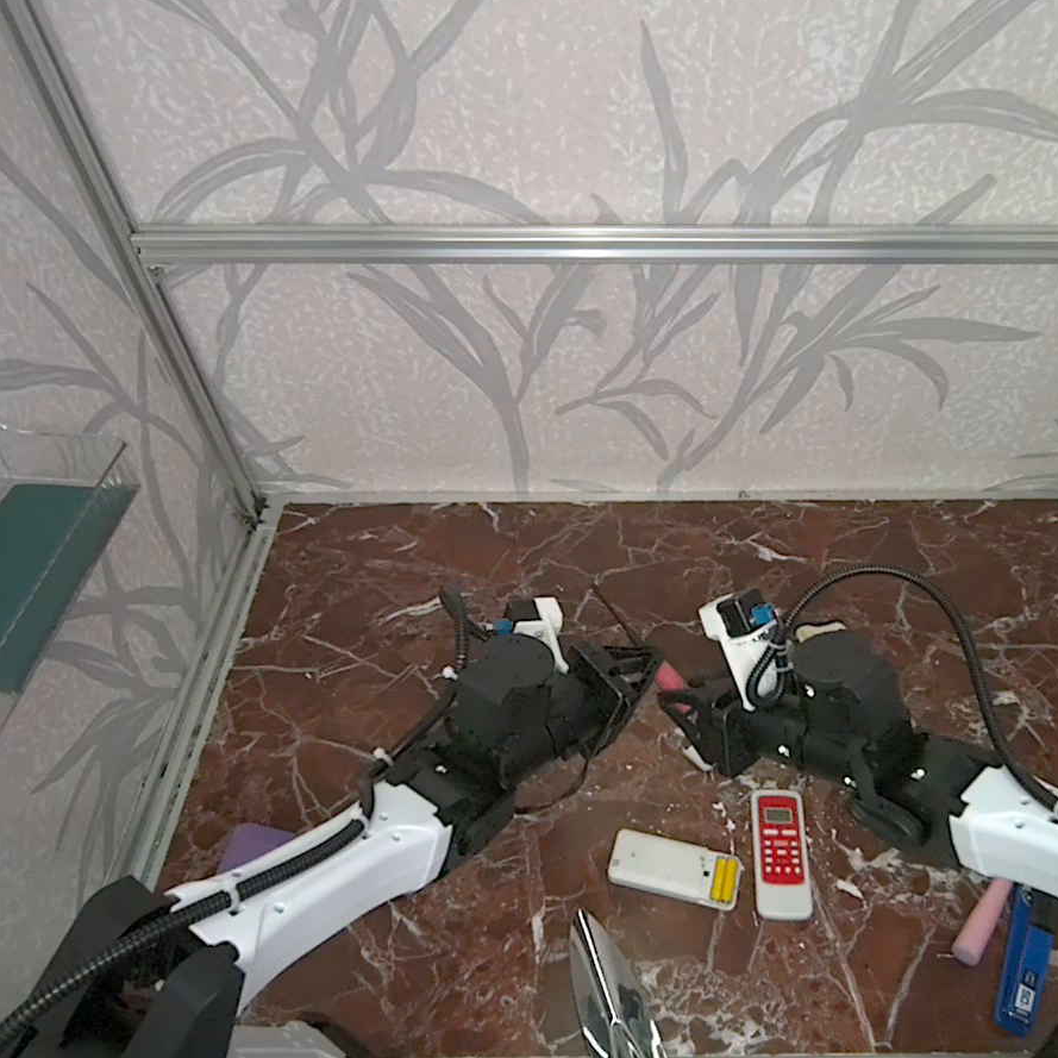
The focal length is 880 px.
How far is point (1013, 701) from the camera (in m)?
1.038
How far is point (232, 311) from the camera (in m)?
1.053
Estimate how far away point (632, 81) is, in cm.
86.8
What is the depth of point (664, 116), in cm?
89.3
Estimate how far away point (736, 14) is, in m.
0.822
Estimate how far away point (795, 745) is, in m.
0.696
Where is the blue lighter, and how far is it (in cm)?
(1025, 952), 81.6 cm
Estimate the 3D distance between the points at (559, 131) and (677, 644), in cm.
59.2
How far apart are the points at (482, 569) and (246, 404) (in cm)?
38.0
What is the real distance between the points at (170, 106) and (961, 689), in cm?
106.5
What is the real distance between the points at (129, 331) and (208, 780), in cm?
52.1
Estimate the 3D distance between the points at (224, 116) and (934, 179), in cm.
74.1
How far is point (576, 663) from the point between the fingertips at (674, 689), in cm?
11.5
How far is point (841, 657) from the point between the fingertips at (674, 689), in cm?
21.3
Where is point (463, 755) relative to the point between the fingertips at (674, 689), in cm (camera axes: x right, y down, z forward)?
-16.7, 3.1, -14.4
